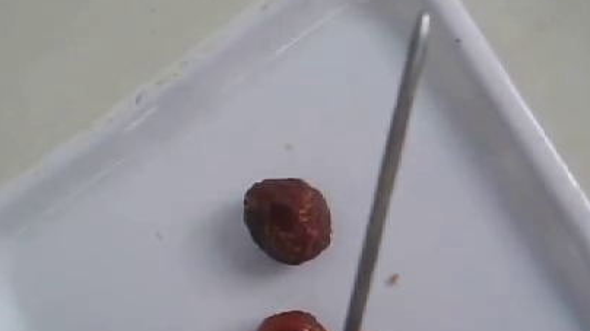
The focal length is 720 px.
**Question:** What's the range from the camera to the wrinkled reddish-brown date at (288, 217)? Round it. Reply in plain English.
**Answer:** Measured from the camera, the wrinkled reddish-brown date at (288, 217) is 20 cm away.

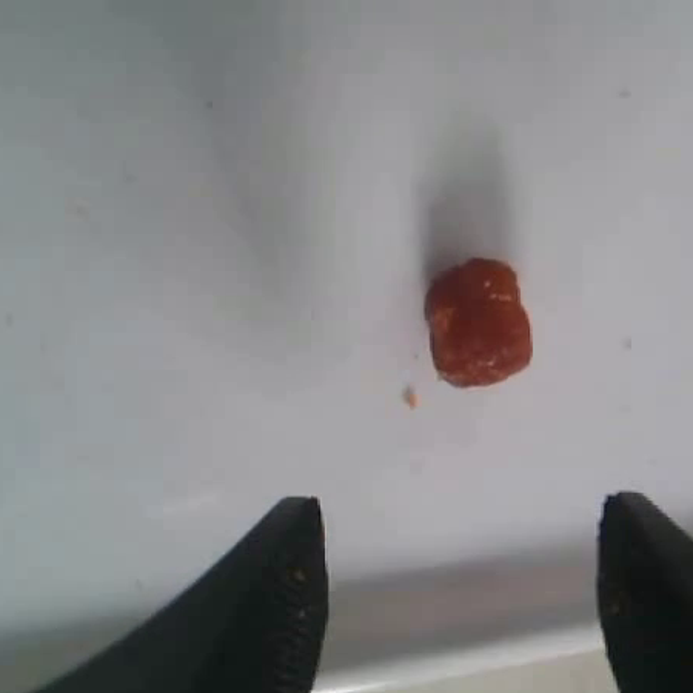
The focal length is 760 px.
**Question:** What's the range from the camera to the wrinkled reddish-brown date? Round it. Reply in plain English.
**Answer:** Measured from the camera, the wrinkled reddish-brown date is 14 cm away.

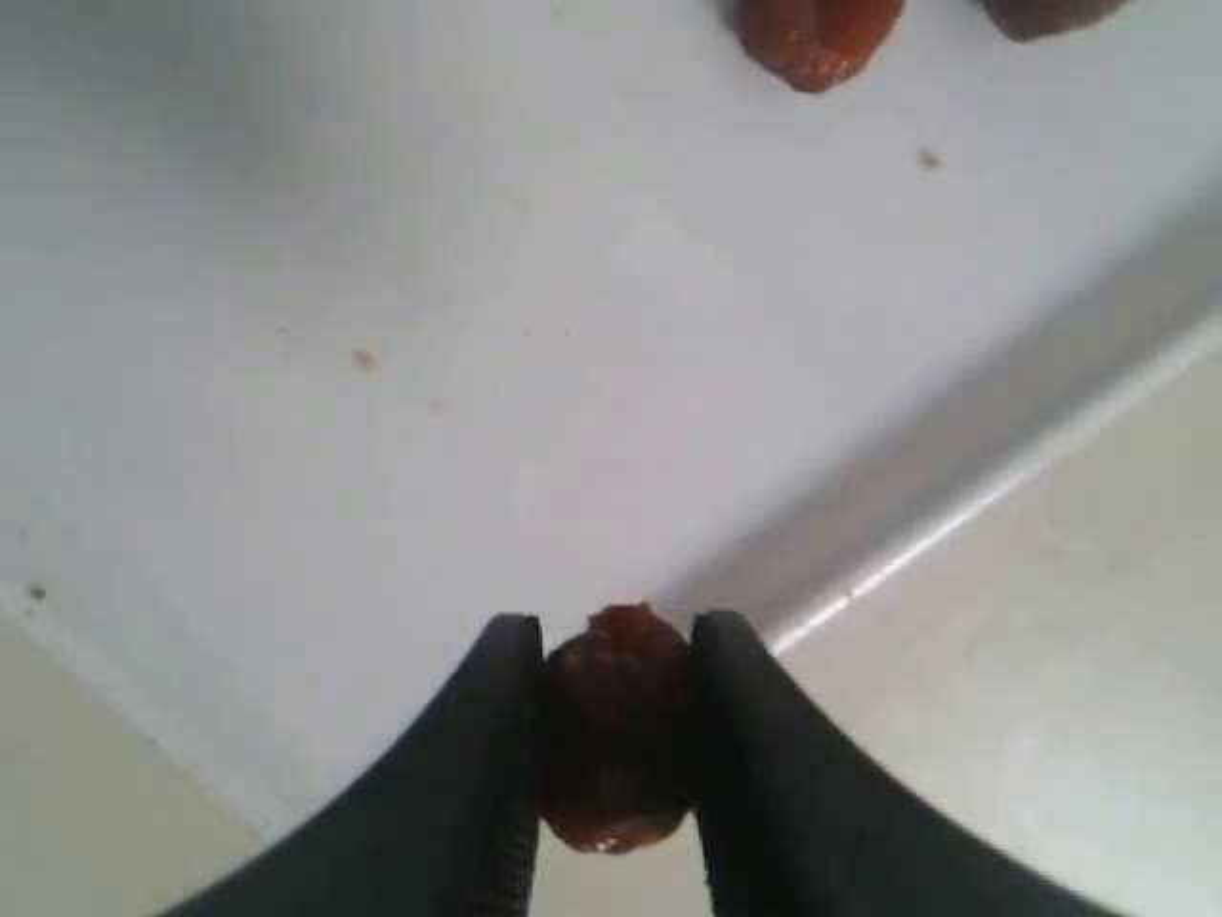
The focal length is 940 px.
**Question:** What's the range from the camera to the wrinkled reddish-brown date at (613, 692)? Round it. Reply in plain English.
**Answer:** Measured from the camera, the wrinkled reddish-brown date at (613, 692) is 10 cm away.

